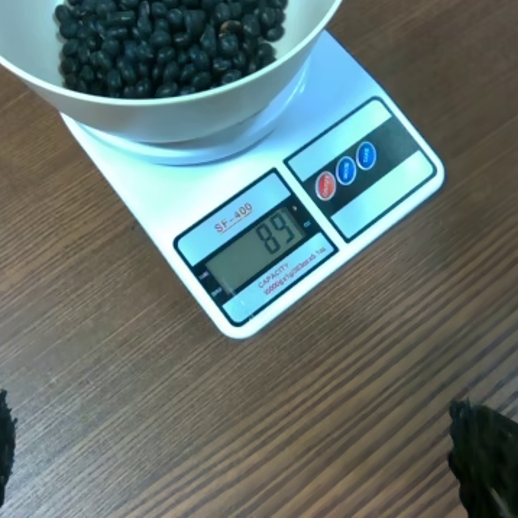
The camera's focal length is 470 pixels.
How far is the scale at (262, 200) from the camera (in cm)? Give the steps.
Real size ≈ 15.0 cm
Edge pixels: (148, 234), (360, 68)
Apparent size = √((360 - 148)² + (234 - 68)²) = 269 px
Distance from the camera = focal length · real size / apparent size = 470 · 15.0 / 269 = 26.2 cm
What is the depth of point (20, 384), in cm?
24.1
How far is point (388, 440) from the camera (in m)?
0.239
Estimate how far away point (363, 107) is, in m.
0.258
